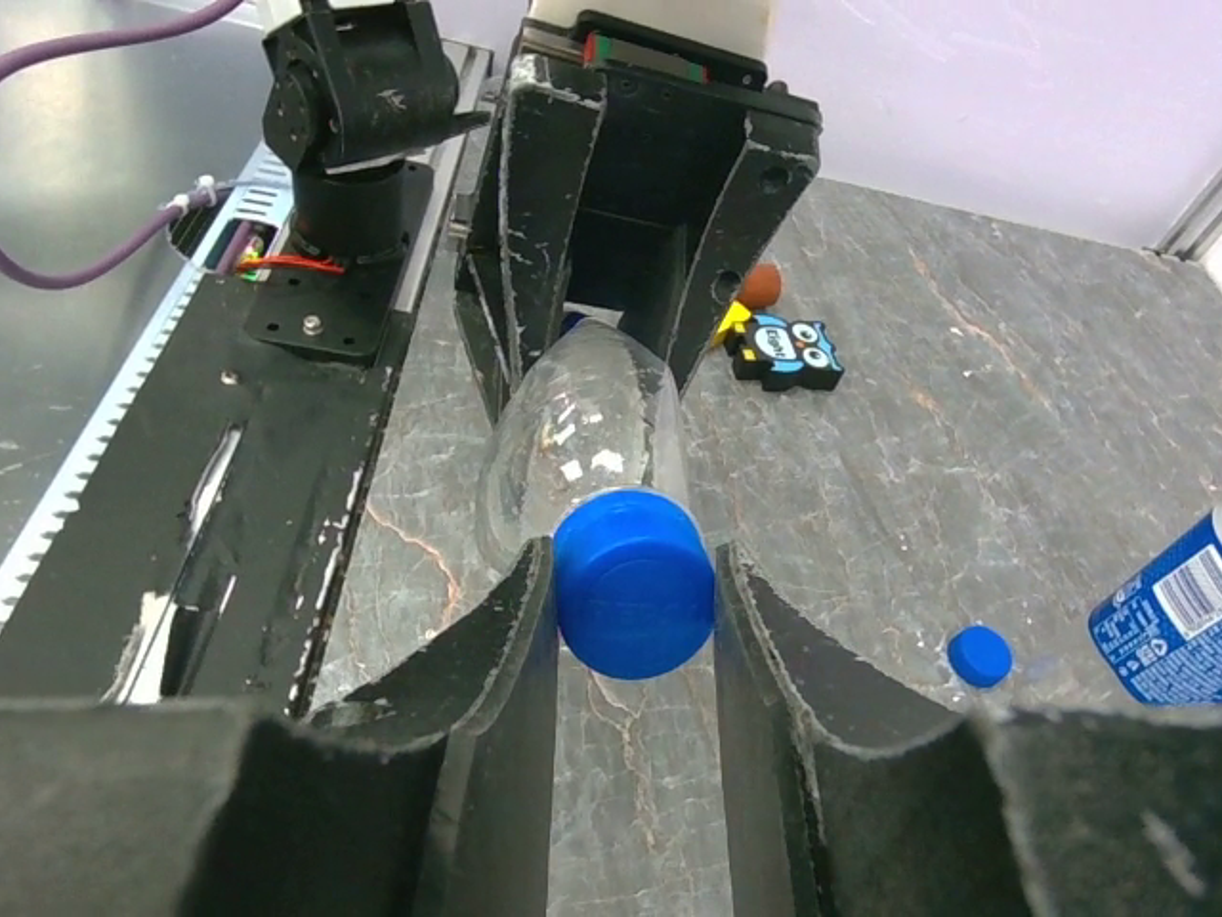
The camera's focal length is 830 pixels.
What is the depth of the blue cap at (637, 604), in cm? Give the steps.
True size ≈ 3.4 cm
Edge pixels: (626, 490), (644, 676)
Size in the image = sqrt((644 - 626)^2 + (676 - 490)^2) = 187 px
Depth = focal length * true size / size in the image = 830 * 3.4 / 187 = 15.1 cm
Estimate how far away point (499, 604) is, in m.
0.110
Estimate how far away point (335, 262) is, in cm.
48.4
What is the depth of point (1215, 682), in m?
0.324
